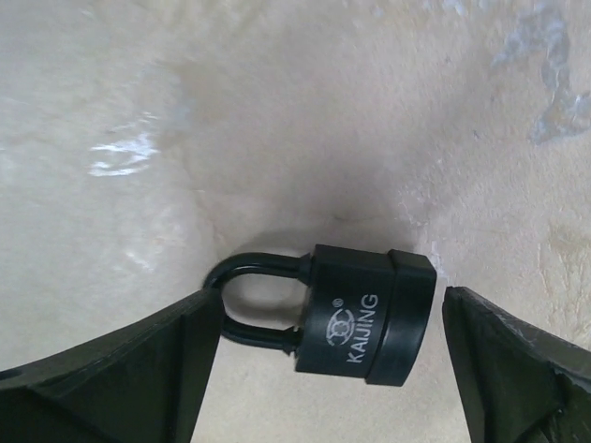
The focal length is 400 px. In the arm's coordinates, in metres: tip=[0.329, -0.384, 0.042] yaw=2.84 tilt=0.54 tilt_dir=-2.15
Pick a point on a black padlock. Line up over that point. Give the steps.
Black padlock: at (356, 337)
Spot straight below the gripper: (333, 293)
Offset right in the image: about 0.008 m
Offset up in the image: about -0.019 m
Image right, in the arm's axes = (cos(yaw), sin(yaw)) = (cos(2.84), sin(2.84)) = (-0.955, 0.297)
Image up, in the arm's axes = (-sin(yaw), cos(yaw)) = (-0.297, -0.955)
Move = offset right * image right + offset up * image up = 0.008 * (-0.955, 0.297) + (-0.019) * (-0.297, -0.955) = (-0.002, 0.021) m
New position = tip + move = (0.329, -0.384) + (-0.002, 0.021) = (0.327, -0.363) m
Distance to move = sqrt((-0.002)^2 + 0.021^2) = 0.021 m
Lined up to begin with (within 0.02 m)? 0.021 >= 0.02, so no
